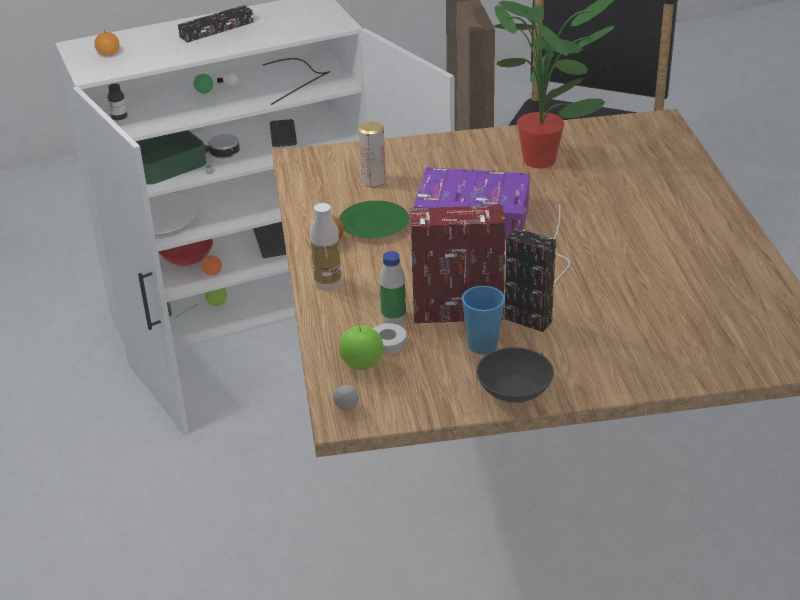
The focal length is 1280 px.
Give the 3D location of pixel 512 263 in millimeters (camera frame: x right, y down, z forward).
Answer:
(198, -64, 2250)

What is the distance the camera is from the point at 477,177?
2621 mm

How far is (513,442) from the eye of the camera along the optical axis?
3368 millimetres

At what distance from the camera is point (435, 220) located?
87.36 inches

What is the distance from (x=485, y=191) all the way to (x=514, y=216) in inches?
3.91

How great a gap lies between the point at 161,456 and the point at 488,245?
57.76 inches

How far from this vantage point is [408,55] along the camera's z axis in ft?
10.714

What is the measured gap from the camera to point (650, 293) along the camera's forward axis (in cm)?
238.3

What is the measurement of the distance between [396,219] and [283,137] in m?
1.121

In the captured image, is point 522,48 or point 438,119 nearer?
point 438,119

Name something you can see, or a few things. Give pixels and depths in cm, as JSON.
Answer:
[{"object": "cup", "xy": [483, 318], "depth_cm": 219.3}, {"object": "bowl", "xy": [515, 374], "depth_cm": 219.6}]

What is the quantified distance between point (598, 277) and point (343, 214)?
542 mm

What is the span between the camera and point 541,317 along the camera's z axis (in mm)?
2280

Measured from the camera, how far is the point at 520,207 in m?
2.522

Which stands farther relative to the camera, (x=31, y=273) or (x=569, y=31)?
(x=31, y=273)

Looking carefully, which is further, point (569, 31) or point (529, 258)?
point (569, 31)

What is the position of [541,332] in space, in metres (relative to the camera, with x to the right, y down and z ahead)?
(0.254, 0.058, 2.297)

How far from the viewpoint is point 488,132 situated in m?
2.904
